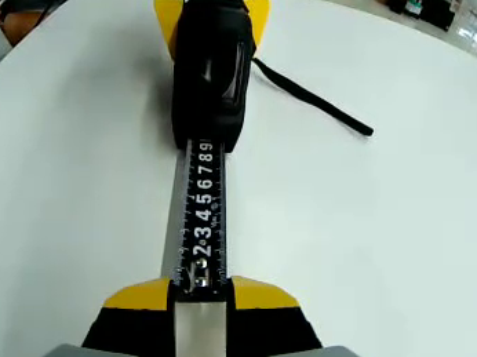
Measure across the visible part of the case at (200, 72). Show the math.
Actual size ~ 4.4 cm
Endpoints: (174, 70), (248, 76)
Size in pixels = sqrt((248 - 174)**2 + (76 - 70)**2) = 74 px
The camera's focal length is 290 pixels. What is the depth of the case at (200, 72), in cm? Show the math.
Distance = focal length * actual size / size in pixels = 290 * 4.4 / 74 = 17.2 cm
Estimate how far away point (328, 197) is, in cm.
18.0
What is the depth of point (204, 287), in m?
0.114
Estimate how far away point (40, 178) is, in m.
0.169
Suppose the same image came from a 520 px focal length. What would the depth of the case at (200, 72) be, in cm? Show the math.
Distance = focal length * actual size / size in pixels = 520 * 4.4 / 74 = 30.9 cm
